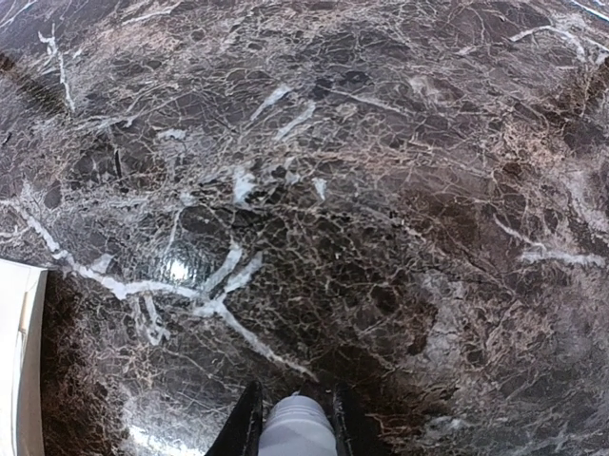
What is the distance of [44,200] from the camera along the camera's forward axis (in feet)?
0.482

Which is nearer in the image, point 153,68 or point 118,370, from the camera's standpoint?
point 118,370

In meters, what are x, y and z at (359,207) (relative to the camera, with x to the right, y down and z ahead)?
(0.023, -0.008, 0.118)

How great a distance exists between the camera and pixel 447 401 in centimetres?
9.6

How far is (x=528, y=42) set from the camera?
125 millimetres

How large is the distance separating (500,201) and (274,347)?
102 mm

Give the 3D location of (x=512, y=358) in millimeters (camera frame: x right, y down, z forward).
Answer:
(80, 48, 95)

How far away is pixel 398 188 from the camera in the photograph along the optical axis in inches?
4.64

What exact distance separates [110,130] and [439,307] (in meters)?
0.174

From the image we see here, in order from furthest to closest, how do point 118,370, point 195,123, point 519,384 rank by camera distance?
point 195,123, point 118,370, point 519,384

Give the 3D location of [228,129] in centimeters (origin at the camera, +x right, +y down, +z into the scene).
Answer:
(-2.9, -4.3, 13.6)

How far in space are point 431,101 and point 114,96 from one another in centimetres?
16.5

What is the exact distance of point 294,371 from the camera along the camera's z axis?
10.7 centimetres

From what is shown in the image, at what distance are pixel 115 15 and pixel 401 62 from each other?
20.6cm

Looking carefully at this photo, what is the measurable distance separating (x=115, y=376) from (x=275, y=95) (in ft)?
0.467

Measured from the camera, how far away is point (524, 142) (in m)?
0.114

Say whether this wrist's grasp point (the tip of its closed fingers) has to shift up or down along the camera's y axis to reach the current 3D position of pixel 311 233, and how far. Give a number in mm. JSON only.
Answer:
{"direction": "up", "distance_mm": 50}

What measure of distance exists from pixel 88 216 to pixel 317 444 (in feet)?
0.461

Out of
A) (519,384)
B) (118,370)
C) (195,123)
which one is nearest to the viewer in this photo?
(519,384)

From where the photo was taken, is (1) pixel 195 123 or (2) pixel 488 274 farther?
(1) pixel 195 123

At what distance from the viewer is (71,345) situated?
0.123 metres

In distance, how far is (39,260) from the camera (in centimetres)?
13.8

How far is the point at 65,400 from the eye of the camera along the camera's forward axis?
11.7cm

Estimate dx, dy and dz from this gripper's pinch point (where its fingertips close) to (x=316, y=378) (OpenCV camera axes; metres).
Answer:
(0.007, 0.000, 0.012)

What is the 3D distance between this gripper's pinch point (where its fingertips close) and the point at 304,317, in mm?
28

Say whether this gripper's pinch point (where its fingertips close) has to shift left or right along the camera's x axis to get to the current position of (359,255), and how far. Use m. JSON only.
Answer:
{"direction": "right", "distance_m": 0.022}

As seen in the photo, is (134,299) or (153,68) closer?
(134,299)
